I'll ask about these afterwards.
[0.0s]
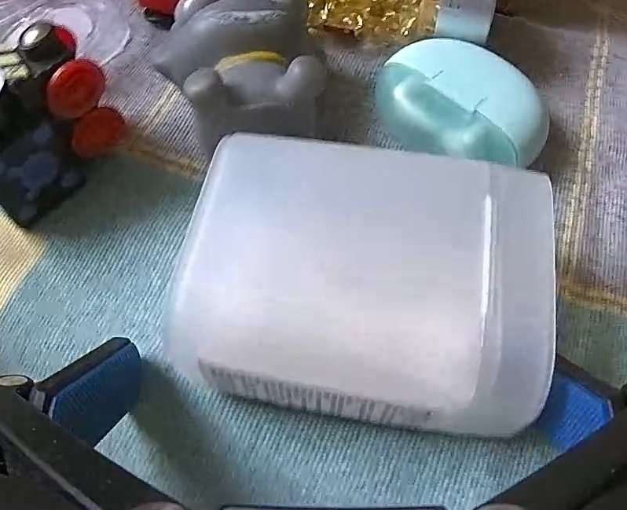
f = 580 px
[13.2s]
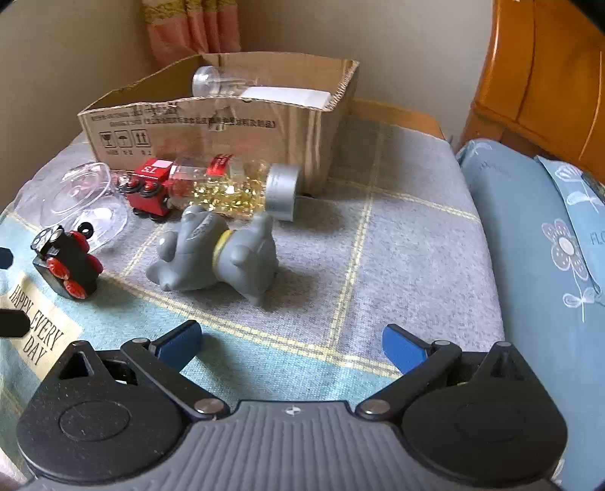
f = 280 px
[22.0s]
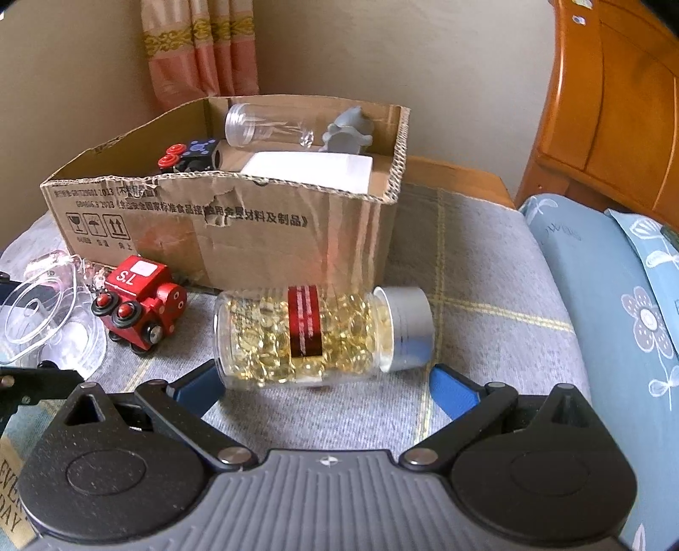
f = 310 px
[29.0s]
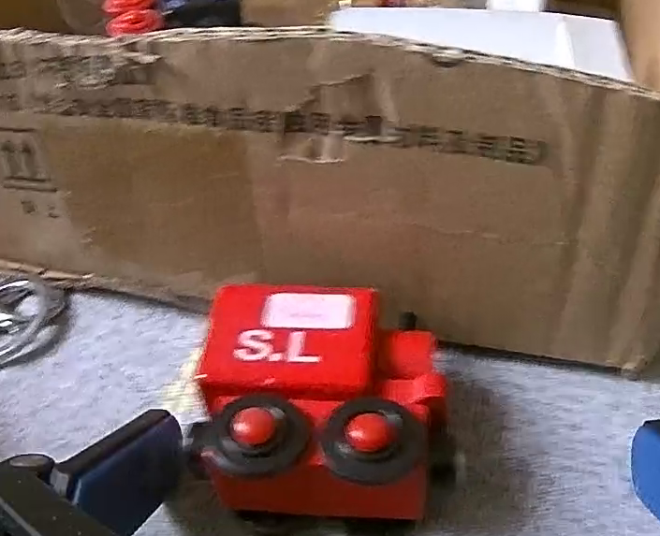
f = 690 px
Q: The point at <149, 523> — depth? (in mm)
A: 142 millimeters
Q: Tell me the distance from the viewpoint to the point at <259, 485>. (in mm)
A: 118 millimeters
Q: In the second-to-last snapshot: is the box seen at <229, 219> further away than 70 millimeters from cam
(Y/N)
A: Y
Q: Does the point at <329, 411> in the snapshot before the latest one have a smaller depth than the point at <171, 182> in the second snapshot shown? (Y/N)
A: Y
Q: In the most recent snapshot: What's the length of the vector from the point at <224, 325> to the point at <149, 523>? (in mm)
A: 47 millimeters
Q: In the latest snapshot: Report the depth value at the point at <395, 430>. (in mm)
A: 113 millimeters
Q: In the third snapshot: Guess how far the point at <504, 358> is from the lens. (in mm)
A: 161 millimeters
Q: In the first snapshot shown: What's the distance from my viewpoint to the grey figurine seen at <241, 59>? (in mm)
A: 164 millimeters
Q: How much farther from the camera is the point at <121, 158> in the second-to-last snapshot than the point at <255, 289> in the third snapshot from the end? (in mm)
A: 79 millimeters
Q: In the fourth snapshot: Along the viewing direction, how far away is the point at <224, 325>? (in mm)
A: 145 millimeters
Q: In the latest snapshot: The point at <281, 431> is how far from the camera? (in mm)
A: 115 millimeters
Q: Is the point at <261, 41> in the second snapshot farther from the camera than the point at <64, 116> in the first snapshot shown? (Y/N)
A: Y
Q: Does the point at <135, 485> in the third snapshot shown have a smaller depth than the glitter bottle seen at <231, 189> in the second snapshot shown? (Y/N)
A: Y
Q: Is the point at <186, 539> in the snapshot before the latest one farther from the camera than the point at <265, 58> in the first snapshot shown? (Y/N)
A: N
